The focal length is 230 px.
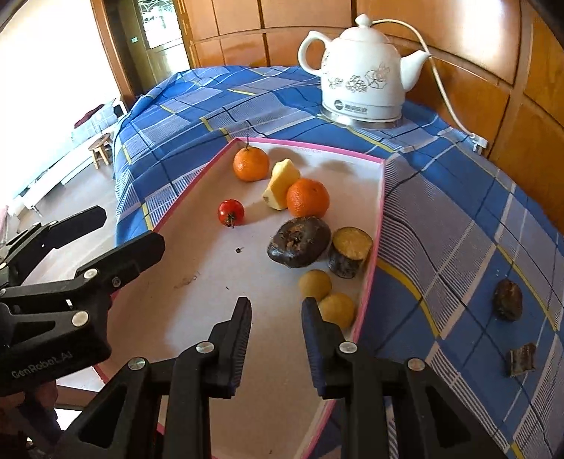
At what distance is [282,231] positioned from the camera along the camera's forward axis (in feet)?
0.61

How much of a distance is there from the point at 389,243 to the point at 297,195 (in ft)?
0.30

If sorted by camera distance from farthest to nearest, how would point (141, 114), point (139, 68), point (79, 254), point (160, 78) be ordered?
point (160, 78), point (139, 68), point (79, 254), point (141, 114)

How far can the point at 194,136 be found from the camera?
1.182ft

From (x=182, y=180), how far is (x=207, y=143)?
0.08 metres

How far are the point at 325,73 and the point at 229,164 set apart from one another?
22.6cm

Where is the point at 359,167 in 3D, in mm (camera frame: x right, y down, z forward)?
(88, -70, 243)

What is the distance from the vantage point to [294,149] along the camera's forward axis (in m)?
0.27

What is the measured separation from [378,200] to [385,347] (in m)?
0.13

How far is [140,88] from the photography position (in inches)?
115.19

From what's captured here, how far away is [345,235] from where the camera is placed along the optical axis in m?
0.17

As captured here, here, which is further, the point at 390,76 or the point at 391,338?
the point at 390,76

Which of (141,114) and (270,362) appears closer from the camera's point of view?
(270,362)

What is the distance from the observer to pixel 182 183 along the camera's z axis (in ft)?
0.92

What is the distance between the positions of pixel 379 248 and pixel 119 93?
2.76 metres

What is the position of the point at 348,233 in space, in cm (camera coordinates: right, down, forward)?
(5.2, 0.3, 17.6)

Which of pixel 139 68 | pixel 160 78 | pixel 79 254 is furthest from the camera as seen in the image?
pixel 160 78

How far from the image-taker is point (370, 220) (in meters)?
0.21

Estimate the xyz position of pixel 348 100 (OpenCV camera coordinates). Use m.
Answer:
(0.106, -0.206, 0.313)

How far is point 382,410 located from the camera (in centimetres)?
4.5

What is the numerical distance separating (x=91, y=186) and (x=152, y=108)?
137.0cm

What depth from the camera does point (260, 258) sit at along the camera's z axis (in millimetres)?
197

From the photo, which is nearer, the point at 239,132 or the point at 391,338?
the point at 391,338
